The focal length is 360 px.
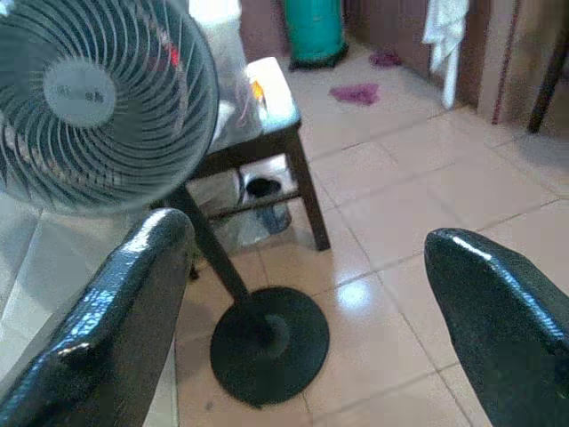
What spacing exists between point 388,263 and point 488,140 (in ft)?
1.951

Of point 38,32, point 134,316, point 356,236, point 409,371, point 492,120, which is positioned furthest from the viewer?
point 492,120

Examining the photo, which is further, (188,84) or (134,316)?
(188,84)

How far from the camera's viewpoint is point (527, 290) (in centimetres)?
6.6

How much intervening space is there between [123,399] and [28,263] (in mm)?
550

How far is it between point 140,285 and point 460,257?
0.070 m

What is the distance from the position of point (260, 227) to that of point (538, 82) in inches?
38.97

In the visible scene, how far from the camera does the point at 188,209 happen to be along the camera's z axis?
1.813 ft

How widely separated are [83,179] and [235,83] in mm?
370

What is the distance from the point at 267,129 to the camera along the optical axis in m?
0.739

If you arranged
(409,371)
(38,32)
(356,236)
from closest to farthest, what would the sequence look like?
(38,32)
(409,371)
(356,236)

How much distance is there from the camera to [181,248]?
0.304 ft

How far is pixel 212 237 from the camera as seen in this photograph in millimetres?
613

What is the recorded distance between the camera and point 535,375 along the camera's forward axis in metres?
0.062

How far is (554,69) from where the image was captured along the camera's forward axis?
1.013 m

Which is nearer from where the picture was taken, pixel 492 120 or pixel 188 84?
pixel 188 84

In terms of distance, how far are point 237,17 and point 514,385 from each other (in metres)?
0.639

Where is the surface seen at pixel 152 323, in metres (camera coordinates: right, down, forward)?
(-0.027, 0.023, 0.073)

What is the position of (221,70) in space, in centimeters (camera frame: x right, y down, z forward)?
(-11.5, -24.4, 63.0)

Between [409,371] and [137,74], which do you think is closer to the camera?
[137,74]

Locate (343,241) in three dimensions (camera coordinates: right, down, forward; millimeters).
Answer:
(158, 85, 1032)

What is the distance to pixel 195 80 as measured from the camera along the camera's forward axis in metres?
0.351

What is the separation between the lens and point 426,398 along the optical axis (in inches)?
28.68
